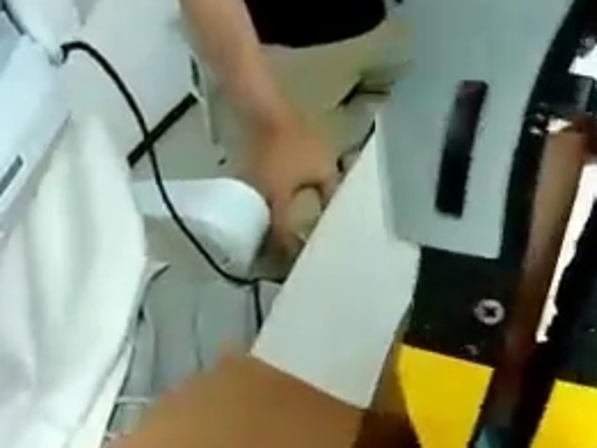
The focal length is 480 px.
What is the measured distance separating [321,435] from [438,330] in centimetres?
5.1

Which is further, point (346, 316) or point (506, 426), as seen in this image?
point (346, 316)

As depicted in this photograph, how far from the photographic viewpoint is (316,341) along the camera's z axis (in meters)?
0.248

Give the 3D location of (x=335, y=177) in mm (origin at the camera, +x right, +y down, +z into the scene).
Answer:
(44, -58, 600)

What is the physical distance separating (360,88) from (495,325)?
76.5cm

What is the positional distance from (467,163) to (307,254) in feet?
0.693

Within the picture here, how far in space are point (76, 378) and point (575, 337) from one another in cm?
32.2

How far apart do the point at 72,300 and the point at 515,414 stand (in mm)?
304

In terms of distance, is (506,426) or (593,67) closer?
(506,426)

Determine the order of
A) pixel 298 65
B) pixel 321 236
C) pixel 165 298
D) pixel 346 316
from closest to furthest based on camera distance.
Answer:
pixel 346 316 → pixel 321 236 → pixel 165 298 → pixel 298 65

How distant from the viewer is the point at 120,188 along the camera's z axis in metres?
0.369

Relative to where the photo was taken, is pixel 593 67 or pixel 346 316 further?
pixel 593 67

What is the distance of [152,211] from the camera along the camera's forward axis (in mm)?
453

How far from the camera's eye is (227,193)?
0.465 m

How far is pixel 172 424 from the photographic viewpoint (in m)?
0.116

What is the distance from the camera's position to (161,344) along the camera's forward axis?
0.381m

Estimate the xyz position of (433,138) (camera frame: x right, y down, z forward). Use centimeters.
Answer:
(2.3, -1.5, 8.2)

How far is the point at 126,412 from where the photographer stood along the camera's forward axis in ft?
1.078

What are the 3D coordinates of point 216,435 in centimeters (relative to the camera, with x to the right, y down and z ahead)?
(-2.4, 5.2, 11.6)

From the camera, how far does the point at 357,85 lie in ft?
2.612

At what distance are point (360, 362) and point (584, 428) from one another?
158mm

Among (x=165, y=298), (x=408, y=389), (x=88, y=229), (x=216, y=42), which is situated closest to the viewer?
(x=408, y=389)

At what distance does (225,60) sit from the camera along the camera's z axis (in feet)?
1.810
